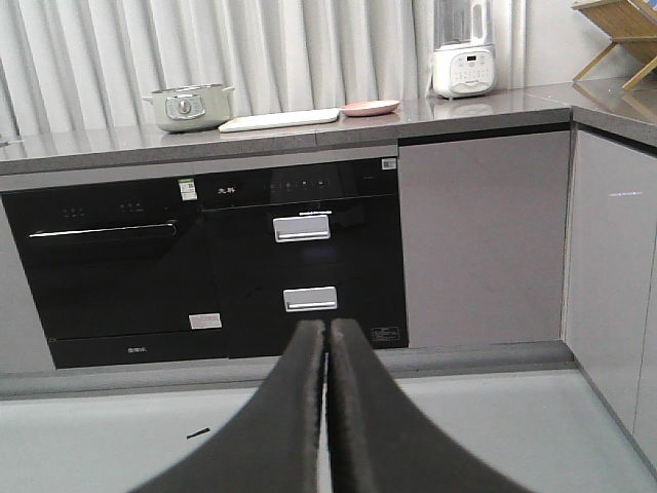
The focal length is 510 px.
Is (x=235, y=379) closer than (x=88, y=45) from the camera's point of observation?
Yes

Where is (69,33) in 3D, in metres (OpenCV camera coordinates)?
(-0.978, -0.751, 1.942)

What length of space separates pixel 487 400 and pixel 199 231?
0.981 m

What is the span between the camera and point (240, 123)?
5.584 feet

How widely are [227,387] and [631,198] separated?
4.258ft

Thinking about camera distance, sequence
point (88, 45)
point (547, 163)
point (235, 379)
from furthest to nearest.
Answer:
1. point (88, 45)
2. point (235, 379)
3. point (547, 163)

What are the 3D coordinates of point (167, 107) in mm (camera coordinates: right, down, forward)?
(-524, -407, 1676)

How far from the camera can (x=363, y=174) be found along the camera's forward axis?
55.20 inches

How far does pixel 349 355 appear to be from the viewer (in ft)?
0.316

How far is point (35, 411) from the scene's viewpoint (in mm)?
1693

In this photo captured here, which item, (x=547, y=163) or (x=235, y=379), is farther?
(x=235, y=379)

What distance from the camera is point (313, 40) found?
1885 millimetres

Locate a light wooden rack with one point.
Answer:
(620, 31)

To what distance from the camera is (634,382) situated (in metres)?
1.159

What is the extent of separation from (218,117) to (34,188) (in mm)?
596

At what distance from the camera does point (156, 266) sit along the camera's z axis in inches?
61.75

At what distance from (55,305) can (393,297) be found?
3.502ft

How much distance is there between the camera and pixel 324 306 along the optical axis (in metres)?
1.559
